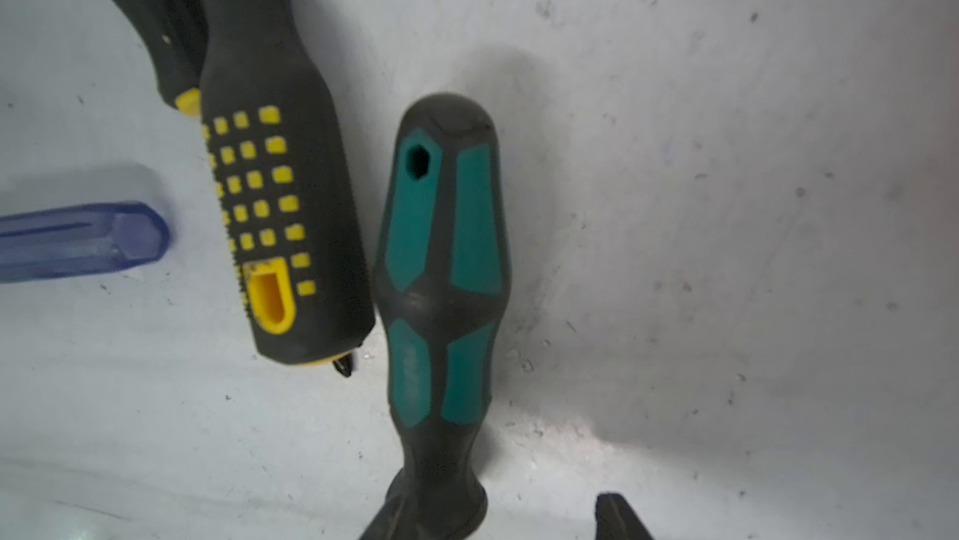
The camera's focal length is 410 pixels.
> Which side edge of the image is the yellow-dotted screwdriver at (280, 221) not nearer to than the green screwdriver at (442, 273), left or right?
right
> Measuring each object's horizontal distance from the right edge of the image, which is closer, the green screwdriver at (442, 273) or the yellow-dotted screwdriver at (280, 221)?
the green screwdriver
